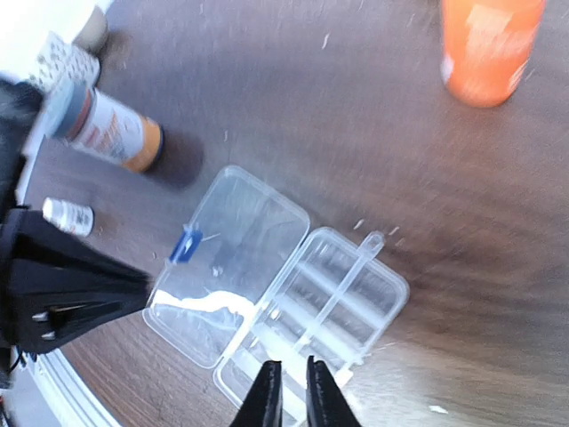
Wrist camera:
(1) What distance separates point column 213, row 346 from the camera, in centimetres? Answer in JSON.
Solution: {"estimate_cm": 20.3}
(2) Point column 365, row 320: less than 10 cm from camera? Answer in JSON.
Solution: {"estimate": false}
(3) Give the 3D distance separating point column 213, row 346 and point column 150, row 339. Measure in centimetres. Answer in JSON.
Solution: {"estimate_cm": 7.3}
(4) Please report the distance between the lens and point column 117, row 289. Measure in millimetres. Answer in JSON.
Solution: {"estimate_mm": 135}
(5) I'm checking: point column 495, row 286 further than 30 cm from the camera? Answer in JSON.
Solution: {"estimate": false}
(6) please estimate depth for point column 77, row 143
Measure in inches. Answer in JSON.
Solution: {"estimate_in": 7.9}
